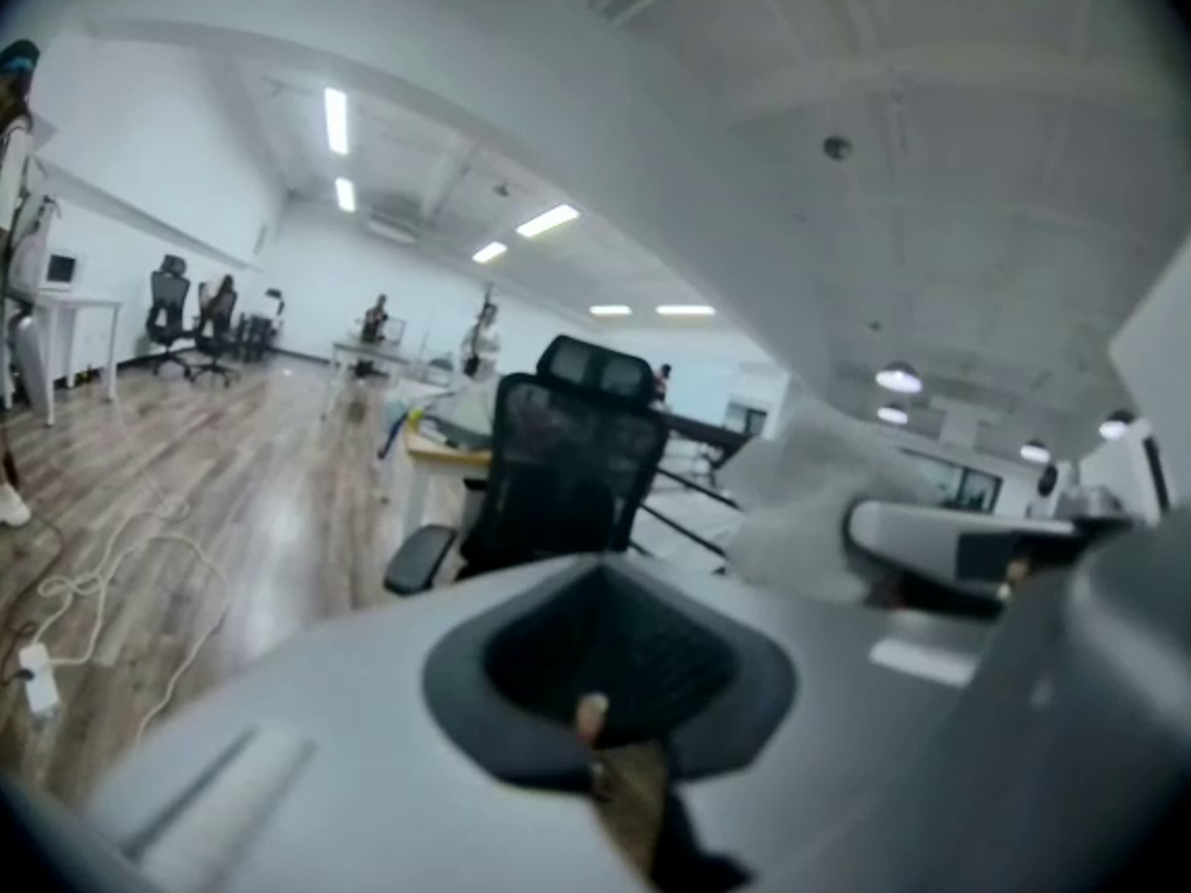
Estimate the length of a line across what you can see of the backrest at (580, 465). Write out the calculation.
Real size: about 46.1 cm
Endpoints: (494, 448), (652, 481)
Size in pixels = sqrt((652 - 494)^2 + (481 - 448)^2) = 161 px
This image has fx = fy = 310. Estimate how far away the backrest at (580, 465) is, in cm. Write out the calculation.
Distance = focal length * real size / size in pixels = 310 * 46.1 / 161 = 88.8 cm
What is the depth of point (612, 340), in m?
6.226
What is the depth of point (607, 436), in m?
0.885
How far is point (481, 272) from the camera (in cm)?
561.5
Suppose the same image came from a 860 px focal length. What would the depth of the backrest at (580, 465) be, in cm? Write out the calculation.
Distance = focal length * real size / size in pixels = 860 * 46.1 / 161 = 246.2 cm
